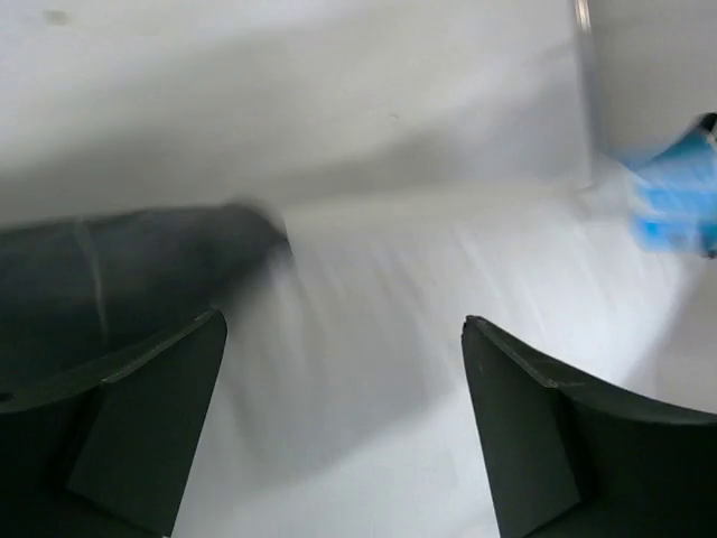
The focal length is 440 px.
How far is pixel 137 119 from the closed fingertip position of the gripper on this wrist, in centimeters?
24.4

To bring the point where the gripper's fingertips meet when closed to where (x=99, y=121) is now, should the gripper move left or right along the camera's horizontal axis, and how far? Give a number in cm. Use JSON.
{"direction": "left", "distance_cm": 16.7}

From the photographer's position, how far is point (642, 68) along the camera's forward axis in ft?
1.847

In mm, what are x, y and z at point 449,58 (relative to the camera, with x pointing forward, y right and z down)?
(431, 91, -217)

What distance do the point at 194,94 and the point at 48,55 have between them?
0.088m

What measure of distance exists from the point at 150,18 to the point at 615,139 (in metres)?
0.608

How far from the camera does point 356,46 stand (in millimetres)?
376

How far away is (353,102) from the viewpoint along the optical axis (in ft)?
1.258

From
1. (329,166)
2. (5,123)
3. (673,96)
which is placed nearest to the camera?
(5,123)

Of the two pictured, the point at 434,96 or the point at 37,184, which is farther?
the point at 434,96

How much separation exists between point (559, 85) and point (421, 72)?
0.220 m

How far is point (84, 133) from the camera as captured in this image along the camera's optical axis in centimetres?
28.4

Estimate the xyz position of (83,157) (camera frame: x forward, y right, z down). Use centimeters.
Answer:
(28.6, -18.3, -7.9)

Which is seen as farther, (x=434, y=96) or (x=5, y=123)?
(x=434, y=96)

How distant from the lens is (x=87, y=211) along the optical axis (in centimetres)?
29.2

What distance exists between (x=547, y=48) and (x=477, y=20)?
0.117 meters

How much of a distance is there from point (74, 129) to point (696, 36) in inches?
25.63

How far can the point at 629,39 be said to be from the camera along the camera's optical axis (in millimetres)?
559

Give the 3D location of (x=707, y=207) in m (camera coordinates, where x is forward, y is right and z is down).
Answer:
(0.266, 0.216, -0.043)

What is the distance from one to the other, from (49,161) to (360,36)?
26.1 cm

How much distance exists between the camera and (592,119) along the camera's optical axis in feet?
1.904

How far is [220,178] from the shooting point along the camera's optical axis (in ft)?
1.096

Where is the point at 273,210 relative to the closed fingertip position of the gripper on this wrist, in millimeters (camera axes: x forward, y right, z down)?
(212, -64, -72)

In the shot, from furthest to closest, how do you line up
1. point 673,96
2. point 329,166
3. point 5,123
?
1. point 673,96
2. point 329,166
3. point 5,123

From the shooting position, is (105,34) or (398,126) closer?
(105,34)

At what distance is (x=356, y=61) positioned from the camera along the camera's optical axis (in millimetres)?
378
